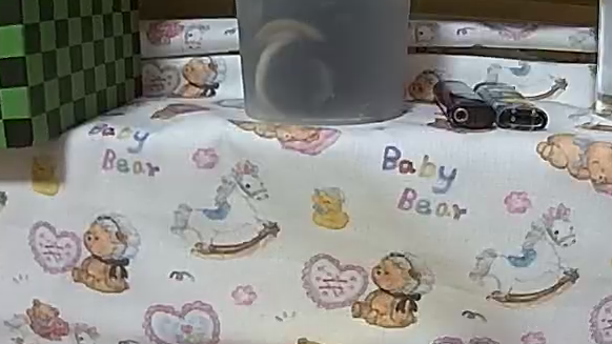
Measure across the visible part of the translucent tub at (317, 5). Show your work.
Physical size ≈ 7.9 cm
Opposite edges: (236, 4), (410, 4)
Size in the image = 410 - 236 = 174 px
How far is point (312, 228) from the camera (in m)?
0.276
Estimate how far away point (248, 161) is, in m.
0.269
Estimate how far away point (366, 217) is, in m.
0.267
